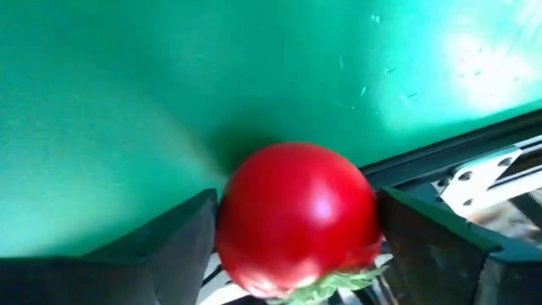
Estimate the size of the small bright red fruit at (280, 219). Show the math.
Physical size ≈ 6.0 cm
Endpoints: (217, 243), (370, 186)
Apparent size = sqrt((370 - 217)^2 + (243 - 186)^2) = 163 px
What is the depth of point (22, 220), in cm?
12.4
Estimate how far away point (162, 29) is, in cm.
8.3
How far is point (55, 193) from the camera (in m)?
0.117
